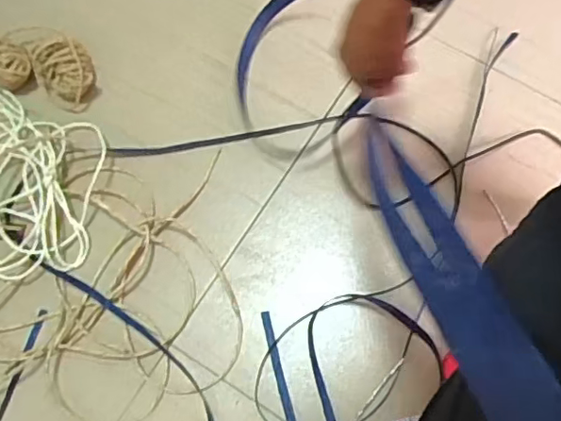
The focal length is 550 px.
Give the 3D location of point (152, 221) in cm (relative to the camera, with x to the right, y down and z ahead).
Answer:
(-18.0, 1.6, 78.5)

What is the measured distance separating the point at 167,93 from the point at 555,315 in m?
0.693

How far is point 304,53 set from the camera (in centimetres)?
86.1

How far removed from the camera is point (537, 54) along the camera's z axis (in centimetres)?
85.2

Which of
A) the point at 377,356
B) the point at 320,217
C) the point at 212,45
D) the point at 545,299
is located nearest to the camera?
the point at 545,299

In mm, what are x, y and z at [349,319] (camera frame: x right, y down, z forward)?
(94, 148, 742)

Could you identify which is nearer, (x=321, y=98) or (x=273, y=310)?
(x=273, y=310)

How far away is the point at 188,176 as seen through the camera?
828 mm

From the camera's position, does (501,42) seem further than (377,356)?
Yes

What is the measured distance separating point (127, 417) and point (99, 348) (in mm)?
98

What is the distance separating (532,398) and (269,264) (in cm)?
50.4

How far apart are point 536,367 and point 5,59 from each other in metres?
0.824

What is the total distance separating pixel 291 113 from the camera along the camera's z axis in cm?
84.0

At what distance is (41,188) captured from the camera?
0.799 meters

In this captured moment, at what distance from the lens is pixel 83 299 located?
0.775 meters

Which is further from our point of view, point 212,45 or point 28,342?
point 212,45

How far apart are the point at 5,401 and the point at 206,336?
0.900ft

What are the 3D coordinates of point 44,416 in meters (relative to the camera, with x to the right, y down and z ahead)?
(-0.308, 0.270, 0.729)

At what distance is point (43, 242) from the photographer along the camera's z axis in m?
0.786

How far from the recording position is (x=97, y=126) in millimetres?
848

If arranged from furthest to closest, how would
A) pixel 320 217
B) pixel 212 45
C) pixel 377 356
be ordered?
pixel 212 45 → pixel 320 217 → pixel 377 356

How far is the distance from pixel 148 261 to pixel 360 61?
426 millimetres

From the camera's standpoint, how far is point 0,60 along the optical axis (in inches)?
32.83
